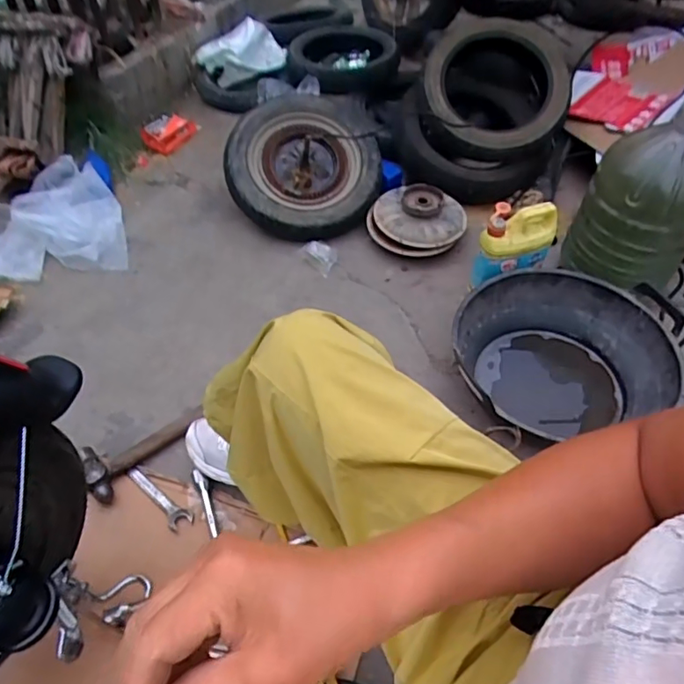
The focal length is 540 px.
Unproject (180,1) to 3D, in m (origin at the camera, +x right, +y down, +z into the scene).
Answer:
(-0.497, -1.050, 1.668)

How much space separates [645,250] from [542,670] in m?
0.971

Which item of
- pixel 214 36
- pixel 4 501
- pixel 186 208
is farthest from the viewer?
pixel 214 36

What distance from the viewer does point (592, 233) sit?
1.038 metres

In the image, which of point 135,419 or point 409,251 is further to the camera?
point 409,251

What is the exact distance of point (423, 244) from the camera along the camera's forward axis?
1179 mm

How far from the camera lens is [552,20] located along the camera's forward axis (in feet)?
6.861

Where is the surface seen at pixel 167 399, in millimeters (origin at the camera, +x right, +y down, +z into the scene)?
(-331, 109, 1027)

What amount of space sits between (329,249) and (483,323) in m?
0.386

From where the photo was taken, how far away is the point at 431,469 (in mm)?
422

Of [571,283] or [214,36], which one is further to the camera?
[214,36]

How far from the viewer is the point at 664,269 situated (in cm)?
106.0

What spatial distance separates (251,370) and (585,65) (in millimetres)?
1511

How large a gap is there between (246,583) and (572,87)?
1607mm

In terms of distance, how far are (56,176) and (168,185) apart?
0.892ft

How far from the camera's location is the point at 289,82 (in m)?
1.603

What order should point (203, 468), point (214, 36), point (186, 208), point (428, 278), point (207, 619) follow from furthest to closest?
point (214, 36) → point (186, 208) → point (428, 278) → point (203, 468) → point (207, 619)

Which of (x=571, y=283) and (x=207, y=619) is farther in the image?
(x=571, y=283)

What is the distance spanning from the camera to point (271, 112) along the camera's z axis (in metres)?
1.296

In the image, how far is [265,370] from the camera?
463mm

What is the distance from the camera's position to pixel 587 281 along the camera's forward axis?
0.994m

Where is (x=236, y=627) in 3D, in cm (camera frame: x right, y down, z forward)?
(-4.5, 12.0, 22.8)

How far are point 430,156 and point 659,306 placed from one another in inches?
24.72
